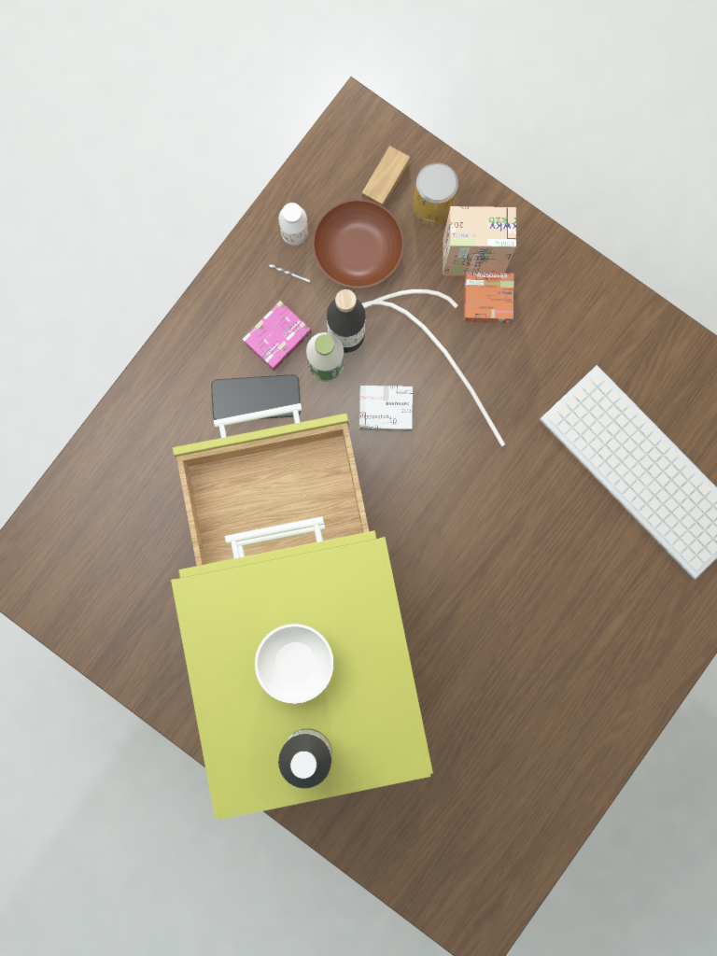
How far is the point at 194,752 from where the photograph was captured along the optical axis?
2.049m

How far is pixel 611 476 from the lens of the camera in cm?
208.6

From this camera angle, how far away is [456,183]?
6.671 ft

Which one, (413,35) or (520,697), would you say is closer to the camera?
(520,697)

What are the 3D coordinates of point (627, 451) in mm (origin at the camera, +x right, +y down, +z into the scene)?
(437, -43, 2094)

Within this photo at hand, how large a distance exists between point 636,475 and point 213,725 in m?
0.829

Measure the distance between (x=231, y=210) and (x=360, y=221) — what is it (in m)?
0.765

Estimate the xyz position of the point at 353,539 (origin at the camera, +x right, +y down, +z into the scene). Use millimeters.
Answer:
(-7, 81, 1704)

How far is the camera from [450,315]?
6.998 feet

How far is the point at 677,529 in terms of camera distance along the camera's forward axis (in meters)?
2.077

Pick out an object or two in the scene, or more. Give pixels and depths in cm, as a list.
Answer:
- keyboard (639, 468): 208.8 cm
- box (478, 240): 197.4 cm

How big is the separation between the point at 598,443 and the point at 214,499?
2.056 ft

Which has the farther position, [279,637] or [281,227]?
[281,227]

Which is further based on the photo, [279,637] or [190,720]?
[190,720]

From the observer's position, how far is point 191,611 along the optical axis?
5.521ft

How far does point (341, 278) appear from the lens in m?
2.120

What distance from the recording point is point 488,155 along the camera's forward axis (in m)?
2.854

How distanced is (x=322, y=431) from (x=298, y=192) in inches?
18.38
